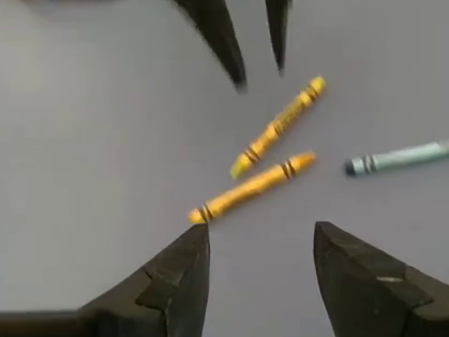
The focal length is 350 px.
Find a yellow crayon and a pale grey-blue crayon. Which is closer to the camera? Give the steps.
Yellow crayon: pixel (272, 177), depth ≈ 22.4 cm
Pale grey-blue crayon: pixel (418, 154), depth ≈ 20.3 cm
Comparison: 20.3 < 22.4
Closer to the camera: pale grey-blue crayon
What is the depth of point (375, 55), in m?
0.24
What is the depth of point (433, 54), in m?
0.23
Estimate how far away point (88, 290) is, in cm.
23.9
